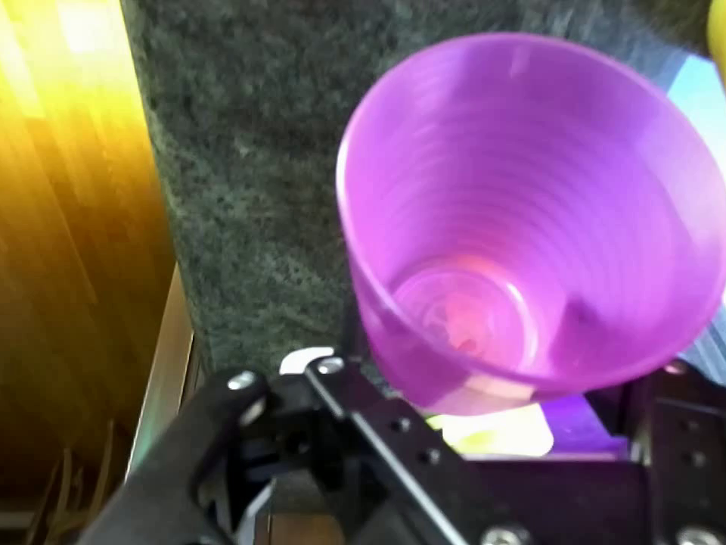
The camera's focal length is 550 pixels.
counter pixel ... (240, 190)
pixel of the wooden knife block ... no wooden knife block in this image
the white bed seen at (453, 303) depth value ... not found
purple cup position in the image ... (535, 204)
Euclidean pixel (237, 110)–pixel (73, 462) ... 273.6 centimeters
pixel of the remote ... can't see any remote
